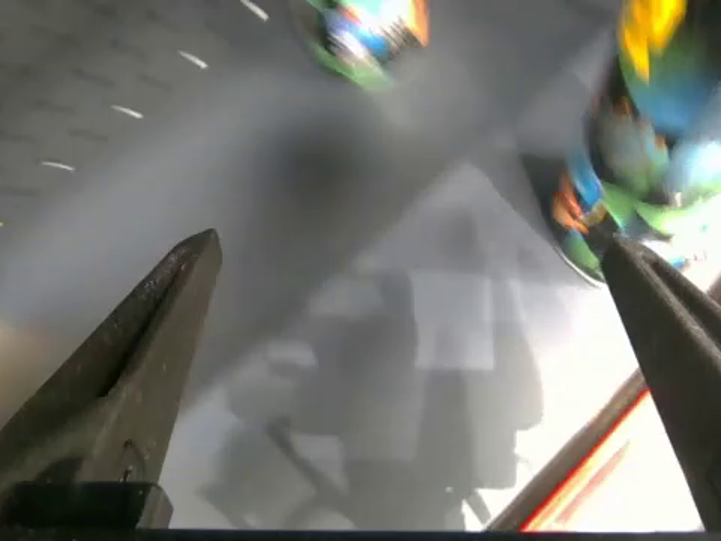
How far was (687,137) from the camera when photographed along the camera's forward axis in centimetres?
11.3

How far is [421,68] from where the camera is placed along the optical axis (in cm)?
27.4

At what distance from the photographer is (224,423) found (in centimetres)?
21.7

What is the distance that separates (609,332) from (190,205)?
0.21 m

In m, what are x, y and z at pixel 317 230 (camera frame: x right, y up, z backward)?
(-0.020, 0.020, -0.244)

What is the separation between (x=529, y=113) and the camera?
25.3 cm

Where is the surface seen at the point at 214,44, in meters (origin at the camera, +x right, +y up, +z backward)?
(-0.082, 0.128, -0.283)

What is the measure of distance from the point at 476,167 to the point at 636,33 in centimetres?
13.1

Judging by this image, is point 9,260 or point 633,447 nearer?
point 633,447

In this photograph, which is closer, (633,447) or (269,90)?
(633,447)

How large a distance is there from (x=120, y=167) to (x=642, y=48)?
259mm

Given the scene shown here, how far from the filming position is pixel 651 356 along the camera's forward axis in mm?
100

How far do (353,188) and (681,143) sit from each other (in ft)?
0.51

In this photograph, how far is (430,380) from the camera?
0.21 m

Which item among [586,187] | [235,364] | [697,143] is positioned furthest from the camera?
[235,364]

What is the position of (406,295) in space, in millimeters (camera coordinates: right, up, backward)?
(22, -11, -225)

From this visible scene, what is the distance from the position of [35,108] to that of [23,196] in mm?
48

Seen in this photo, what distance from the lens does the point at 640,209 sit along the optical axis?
14.2 centimetres

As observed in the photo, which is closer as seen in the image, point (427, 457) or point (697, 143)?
point (697, 143)

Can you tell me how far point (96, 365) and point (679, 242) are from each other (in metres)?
0.16

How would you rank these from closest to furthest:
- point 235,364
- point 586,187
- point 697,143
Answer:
point 697,143
point 586,187
point 235,364

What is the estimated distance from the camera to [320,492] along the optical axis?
20.0 cm

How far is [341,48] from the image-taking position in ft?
0.76
